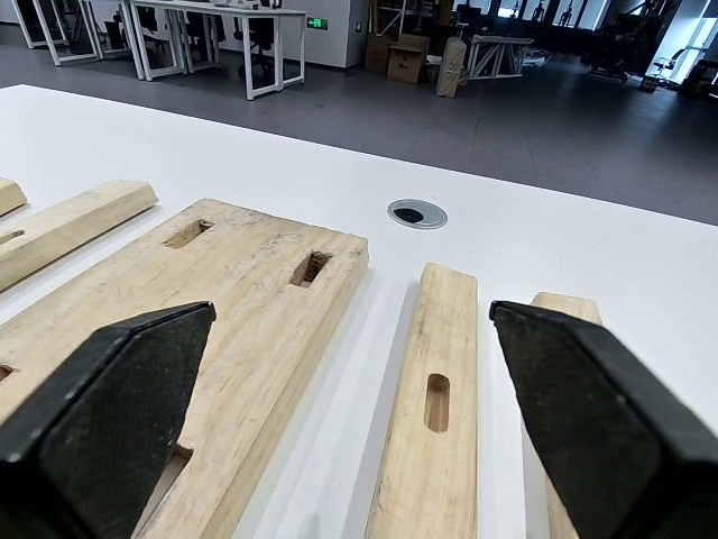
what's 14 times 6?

84

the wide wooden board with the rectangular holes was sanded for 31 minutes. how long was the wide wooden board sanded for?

It was sanded for 31 minutes.

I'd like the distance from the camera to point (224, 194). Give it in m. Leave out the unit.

0.33

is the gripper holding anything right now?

no, nothing

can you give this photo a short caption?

Pieces of pale wood with cut slots lie on a white table in front of a robot gripper.

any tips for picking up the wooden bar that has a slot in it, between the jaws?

grip it across its narrow sides

